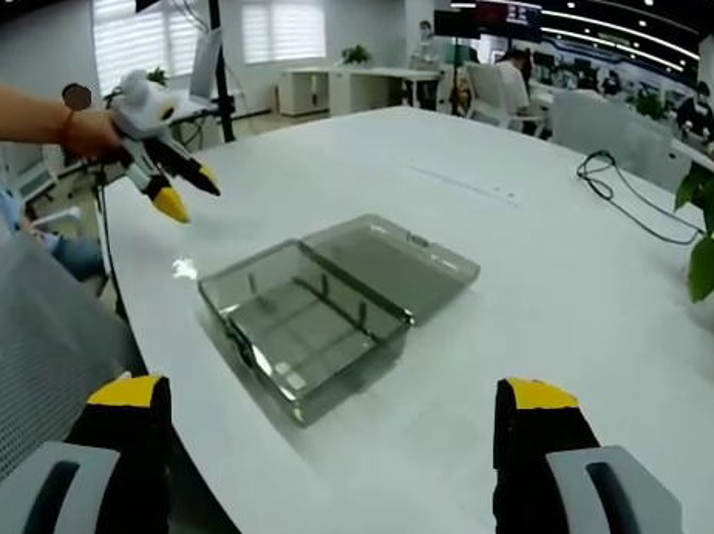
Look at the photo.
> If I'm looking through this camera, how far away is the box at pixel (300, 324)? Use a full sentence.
The range from the camera to the box at pixel (300, 324) is 30.3 cm.
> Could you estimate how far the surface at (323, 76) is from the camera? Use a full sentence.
The surface at (323, 76) appears at a camera distance of 441.4 cm.
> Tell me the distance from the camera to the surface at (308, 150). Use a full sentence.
The distance between the lens and the surface at (308, 150) is 74.6 cm.
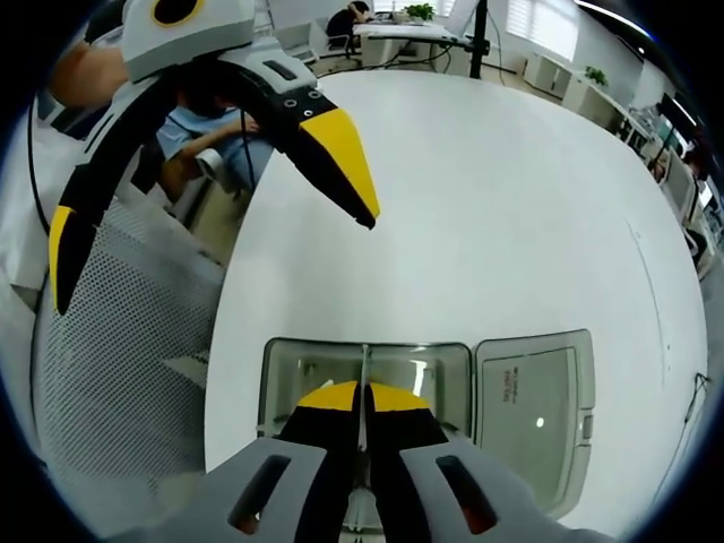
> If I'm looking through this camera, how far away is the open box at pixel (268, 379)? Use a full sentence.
The range from the camera to the open box at pixel (268, 379) is 11.9 cm.
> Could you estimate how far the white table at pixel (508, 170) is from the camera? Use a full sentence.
The white table at pixel (508, 170) appears at a camera distance of 23.9 cm.
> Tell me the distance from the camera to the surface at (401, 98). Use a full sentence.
The distance between the lens and the surface at (401, 98) is 33.4 cm.
